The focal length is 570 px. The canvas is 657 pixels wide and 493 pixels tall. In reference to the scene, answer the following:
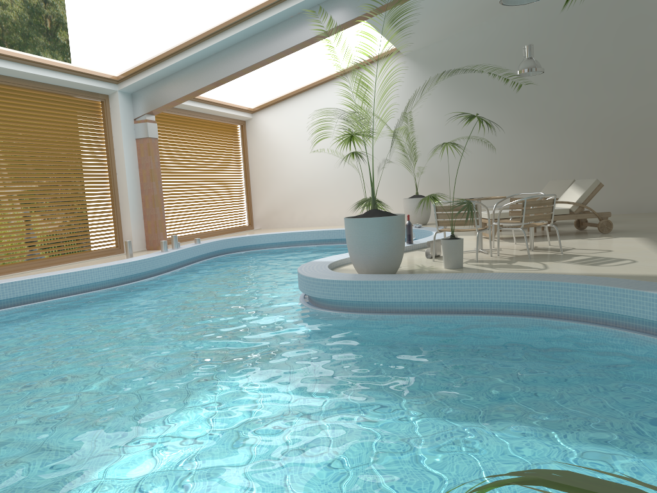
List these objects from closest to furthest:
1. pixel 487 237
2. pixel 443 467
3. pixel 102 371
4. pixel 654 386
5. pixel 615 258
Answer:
pixel 443 467, pixel 654 386, pixel 102 371, pixel 615 258, pixel 487 237

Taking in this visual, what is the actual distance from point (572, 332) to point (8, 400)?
4022 mm

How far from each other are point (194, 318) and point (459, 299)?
104 inches

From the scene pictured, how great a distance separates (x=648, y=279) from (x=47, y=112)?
927cm

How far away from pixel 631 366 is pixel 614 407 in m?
0.72

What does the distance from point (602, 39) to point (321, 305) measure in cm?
1031

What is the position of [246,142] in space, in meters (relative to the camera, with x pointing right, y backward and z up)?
(-2.26, -15.73, 2.88)

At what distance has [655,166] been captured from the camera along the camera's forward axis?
12407mm

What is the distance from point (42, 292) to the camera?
7.53 m

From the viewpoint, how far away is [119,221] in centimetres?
1093

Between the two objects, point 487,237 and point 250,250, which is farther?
point 250,250

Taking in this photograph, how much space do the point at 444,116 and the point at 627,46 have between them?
163 inches

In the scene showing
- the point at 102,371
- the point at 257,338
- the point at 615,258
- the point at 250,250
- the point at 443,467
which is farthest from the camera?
the point at 250,250

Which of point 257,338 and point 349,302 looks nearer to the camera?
point 257,338

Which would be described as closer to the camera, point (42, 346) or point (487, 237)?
point (42, 346)

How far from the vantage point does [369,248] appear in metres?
5.89

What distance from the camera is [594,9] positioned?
40.9ft

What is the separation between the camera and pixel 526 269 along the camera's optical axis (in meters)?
5.94

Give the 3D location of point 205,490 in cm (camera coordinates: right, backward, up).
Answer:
(-51, -237, -102)

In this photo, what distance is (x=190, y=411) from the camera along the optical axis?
3259 mm

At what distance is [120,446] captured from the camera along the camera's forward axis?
285cm

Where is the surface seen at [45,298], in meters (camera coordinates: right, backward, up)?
(-3.76, -7.56, -0.69)

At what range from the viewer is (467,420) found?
2891 mm
